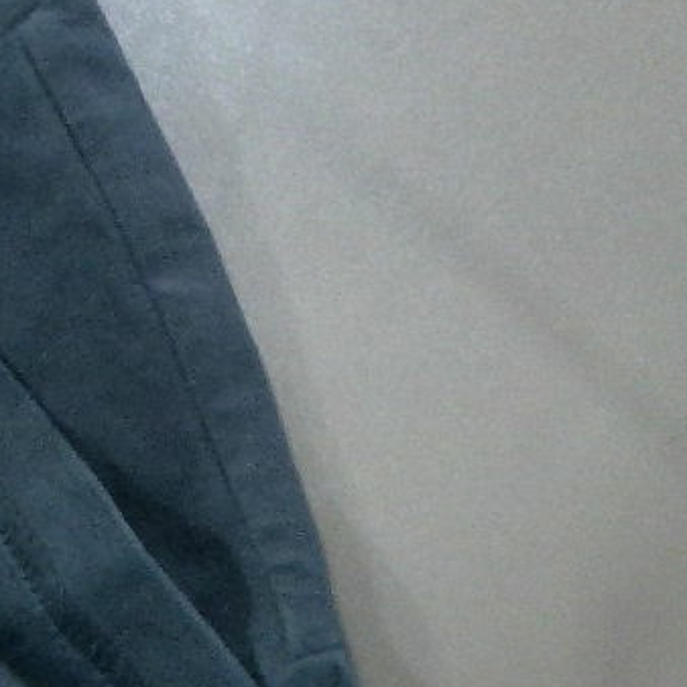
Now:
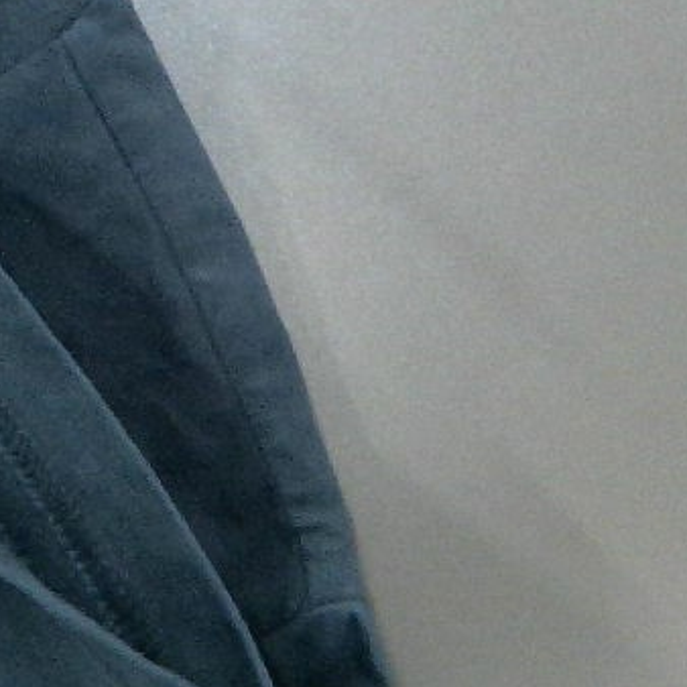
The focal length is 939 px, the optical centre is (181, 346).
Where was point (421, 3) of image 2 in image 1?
[474, 23]
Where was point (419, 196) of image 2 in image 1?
[474, 232]
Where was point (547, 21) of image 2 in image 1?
[612, 44]
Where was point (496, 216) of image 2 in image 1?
[561, 255]
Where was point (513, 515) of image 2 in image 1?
[585, 591]
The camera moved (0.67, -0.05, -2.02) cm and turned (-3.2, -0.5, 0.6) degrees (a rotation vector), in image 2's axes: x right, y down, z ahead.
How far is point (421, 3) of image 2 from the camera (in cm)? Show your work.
Match in image 1: (474, 23)
Lens distortion: small
Without the rotation = (474, 23) rotated by (3.2, 0.5, -0.6) degrees = (486, -41)
Shift in x = 486 - 421 = 65 px
Pixels from centre = 486 - 181 = 305 px
Depth = (focal length · move right - pixels from centre · move ahead) / shift = (939 · 0.67 - 305 · (-2.02)) / 65 = (629.13 - (-616.1)) / 65 = 1245.23 / 65 = 19.2 cm
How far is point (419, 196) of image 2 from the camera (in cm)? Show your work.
Match in image 1: (474, 232)
Lens distortion: small
Without the rotation = (474, 232) rotated by (3.2, 0.5, -0.6) degrees = (484, 175)
Shift in x = 484 - 419 = 65 px
Pixels from centre = 484 - 181 = 303 px
Depth = (focal length · move right - pixels from centre · move ahead) / shift = (939 · 0.67 - 303 · (-2.02)) / 65 = (629.13 - (-612.06)) / 65 = 1241.19 / 65 = 19.1 cm
